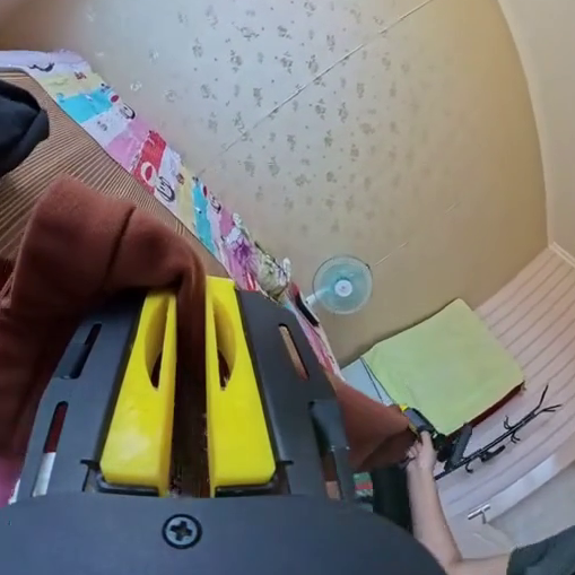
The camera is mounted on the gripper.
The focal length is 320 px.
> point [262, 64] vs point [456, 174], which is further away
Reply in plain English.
My answer is point [456, 174].
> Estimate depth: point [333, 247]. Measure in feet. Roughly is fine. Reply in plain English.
Somewhere near 8 feet.
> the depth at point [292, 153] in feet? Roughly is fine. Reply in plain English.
6 feet, roughly.
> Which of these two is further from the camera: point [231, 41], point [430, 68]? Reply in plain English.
Point [430, 68] is further away.
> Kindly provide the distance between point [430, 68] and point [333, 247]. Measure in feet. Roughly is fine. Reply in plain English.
Straight line: 5 feet.
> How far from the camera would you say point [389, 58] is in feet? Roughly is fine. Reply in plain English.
Depth: 5 feet.
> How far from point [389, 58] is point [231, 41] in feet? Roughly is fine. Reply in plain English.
Estimated: 3 feet.
